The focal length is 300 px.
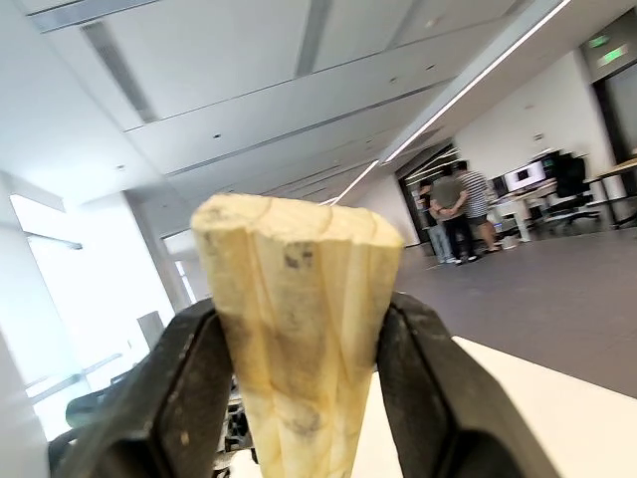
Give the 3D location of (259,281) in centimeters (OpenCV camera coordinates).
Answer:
(-1.2, 0.4, 7.0)

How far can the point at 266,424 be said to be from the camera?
0.094 metres

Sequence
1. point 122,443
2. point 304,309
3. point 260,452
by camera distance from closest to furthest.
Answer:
point 122,443 < point 304,309 < point 260,452

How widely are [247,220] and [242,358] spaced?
0.038 m

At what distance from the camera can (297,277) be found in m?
0.069

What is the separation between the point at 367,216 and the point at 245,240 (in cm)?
3.2

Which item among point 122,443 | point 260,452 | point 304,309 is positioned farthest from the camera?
point 260,452

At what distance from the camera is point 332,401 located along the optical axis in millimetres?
88

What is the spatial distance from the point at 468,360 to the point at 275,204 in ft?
0.186

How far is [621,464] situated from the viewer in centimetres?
34.3

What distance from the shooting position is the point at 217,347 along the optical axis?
0.251ft

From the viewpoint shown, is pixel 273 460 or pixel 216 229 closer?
pixel 216 229

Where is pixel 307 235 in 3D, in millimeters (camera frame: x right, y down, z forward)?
(-1, -7, 66)

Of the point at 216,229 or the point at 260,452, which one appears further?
the point at 260,452

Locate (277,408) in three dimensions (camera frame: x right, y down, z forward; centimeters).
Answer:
(-1.0, 4.2, 8.9)

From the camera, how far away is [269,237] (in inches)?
2.60

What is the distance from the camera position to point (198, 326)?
0.238 ft

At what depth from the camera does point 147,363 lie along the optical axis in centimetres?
6.4

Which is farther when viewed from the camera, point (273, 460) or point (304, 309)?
point (273, 460)

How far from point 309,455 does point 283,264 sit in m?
0.069

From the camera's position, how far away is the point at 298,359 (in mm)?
80

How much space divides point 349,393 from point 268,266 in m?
0.046

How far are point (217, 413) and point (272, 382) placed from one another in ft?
0.053
